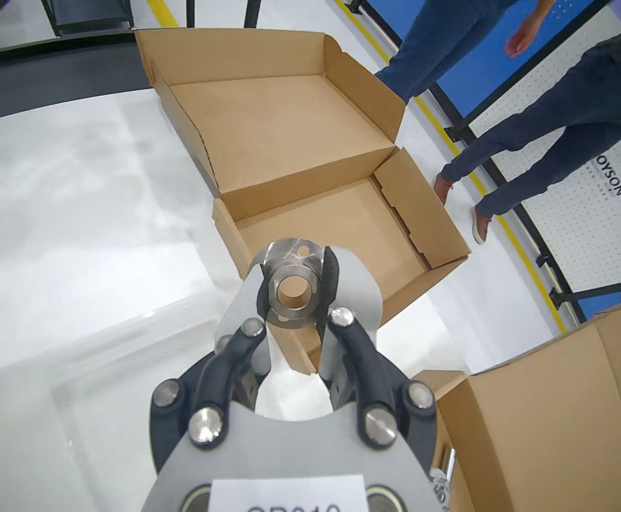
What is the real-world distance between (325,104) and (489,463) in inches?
22.09

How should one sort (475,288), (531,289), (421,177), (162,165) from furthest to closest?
(531,289) > (475,288) > (421,177) > (162,165)

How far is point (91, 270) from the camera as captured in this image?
0.809 feet

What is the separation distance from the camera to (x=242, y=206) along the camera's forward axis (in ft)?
0.97

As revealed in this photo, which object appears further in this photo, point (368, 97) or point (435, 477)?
point (368, 97)

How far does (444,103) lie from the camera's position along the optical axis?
5.876 ft

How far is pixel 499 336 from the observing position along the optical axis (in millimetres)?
1275

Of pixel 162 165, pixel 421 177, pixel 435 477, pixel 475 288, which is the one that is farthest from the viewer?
pixel 475 288

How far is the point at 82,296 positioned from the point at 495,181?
7.770ft

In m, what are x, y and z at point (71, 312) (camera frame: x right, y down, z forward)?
(-0.240, 0.058, 0.230)

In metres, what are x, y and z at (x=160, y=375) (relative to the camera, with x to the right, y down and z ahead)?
(-0.148, 0.126, 0.240)

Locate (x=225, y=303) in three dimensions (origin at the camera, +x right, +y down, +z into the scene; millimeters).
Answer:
(-93, 59, 281)

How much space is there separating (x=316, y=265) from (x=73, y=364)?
27.2 cm

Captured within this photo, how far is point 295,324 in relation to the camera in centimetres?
11.9

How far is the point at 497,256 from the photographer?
58.91 inches

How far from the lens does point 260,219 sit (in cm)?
32.9

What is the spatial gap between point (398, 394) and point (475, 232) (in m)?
1.76

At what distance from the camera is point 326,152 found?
32.4 centimetres

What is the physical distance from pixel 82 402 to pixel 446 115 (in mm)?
2522

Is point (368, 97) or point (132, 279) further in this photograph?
point (368, 97)

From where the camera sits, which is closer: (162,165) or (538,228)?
(162,165)

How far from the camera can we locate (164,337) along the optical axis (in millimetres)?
251

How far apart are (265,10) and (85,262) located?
86.84 inches
